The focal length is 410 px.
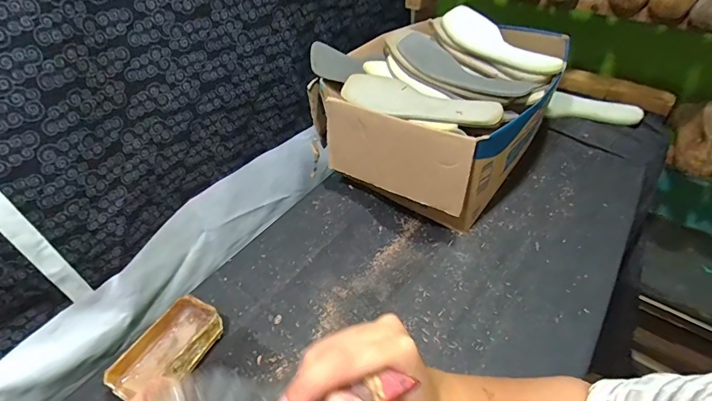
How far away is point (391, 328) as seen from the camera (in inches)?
9.74

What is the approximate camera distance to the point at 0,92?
45.2 cm

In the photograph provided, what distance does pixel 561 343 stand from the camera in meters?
0.485

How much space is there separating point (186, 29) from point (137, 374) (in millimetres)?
483

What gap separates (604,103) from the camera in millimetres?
775

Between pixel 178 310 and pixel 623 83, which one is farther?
pixel 623 83

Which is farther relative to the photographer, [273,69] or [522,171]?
[273,69]

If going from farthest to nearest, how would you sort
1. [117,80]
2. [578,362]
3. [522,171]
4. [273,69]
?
[273,69] → [522,171] → [117,80] → [578,362]

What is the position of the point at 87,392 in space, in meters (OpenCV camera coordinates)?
(-0.310, 0.221, 0.471)

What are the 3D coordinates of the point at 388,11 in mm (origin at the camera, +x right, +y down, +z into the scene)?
(77, -446, 966)

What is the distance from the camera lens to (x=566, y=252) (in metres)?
0.579

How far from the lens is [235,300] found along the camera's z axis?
0.553 meters

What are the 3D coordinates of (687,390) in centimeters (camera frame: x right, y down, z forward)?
(22.1, 12.7, 27.2)

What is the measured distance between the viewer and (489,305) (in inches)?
20.90

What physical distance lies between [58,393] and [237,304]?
339 millimetres

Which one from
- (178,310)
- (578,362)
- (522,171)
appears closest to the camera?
(578,362)

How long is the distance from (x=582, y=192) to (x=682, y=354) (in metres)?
0.581

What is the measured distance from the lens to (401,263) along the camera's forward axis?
61.6 cm

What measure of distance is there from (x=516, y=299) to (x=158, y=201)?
1.914 feet

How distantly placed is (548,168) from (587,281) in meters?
0.228

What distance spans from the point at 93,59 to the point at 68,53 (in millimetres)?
35

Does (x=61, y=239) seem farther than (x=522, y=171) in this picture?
No

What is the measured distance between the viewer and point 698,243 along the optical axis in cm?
85.7
